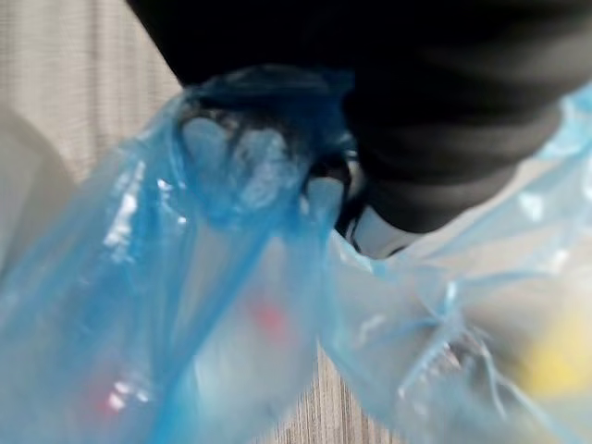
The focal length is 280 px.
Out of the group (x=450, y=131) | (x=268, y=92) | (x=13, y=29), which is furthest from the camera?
(x=13, y=29)

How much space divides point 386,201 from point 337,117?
30mm

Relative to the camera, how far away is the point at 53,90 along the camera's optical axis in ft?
1.467

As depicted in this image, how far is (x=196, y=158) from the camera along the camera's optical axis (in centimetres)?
10.9

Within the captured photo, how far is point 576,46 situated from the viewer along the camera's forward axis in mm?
40

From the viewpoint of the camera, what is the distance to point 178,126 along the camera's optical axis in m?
0.102

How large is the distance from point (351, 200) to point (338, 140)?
1.9 cm

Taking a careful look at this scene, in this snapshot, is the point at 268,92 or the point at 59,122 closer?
the point at 268,92

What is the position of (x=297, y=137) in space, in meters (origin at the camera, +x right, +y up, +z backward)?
(-0.002, 0.029, -0.088)

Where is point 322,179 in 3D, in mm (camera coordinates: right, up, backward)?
(6, 16, -87)

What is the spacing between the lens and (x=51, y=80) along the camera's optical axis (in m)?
0.446

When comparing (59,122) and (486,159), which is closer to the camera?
(486,159)

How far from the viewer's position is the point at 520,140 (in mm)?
52

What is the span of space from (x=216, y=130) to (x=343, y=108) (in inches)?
1.78

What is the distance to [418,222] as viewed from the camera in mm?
78

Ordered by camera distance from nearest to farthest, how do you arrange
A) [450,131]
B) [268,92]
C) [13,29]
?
[450,131] < [268,92] < [13,29]

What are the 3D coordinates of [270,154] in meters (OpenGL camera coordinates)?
(-0.011, 0.025, -0.092)

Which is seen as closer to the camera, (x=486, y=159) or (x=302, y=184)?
(x=486, y=159)

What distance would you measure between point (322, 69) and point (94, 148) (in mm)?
552

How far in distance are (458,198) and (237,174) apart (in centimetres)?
7.2

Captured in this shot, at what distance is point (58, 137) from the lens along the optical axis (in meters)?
0.450

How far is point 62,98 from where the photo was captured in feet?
1.489
